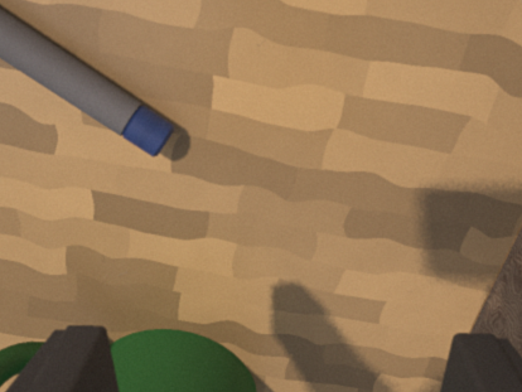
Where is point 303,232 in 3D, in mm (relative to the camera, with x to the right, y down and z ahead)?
(15, 13, 167)

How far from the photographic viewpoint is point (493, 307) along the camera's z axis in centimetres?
37.1

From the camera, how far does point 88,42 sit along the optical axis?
143 millimetres

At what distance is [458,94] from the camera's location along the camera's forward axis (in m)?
0.145

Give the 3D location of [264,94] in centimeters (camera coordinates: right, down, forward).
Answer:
(0.1, -3.1, 14.7)

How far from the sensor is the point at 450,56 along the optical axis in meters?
0.140

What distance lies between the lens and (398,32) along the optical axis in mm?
138

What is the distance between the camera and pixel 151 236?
0.171 metres

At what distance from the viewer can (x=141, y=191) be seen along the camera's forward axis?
0.163m

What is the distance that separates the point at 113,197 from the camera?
0.165 meters

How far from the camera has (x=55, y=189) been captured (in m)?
0.164

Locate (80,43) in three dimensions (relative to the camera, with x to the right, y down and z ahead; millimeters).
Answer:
(-54, -46, 144)
